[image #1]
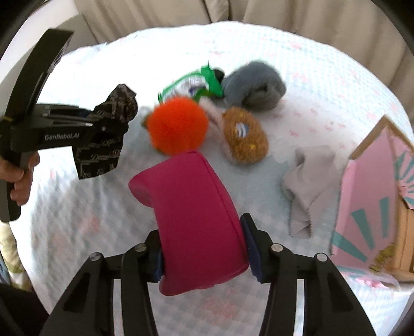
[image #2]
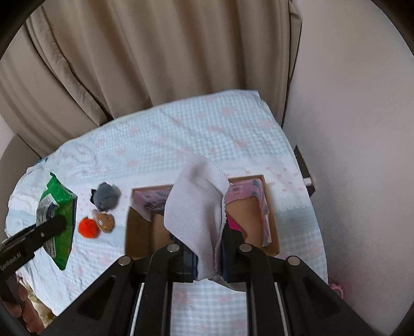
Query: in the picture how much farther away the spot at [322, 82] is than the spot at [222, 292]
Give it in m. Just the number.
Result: 0.072
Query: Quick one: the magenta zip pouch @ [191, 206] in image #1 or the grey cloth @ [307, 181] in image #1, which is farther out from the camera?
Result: grey cloth
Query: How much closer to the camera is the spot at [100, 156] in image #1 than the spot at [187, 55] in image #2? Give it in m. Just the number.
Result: 0.382
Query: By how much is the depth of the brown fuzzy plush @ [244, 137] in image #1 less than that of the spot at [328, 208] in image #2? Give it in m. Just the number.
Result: 0.291
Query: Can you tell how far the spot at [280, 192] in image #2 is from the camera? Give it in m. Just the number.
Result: 0.394
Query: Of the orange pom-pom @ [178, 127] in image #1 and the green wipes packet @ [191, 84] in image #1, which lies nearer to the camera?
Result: orange pom-pom
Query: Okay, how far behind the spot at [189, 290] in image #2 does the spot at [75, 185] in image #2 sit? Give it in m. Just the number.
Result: 0.246
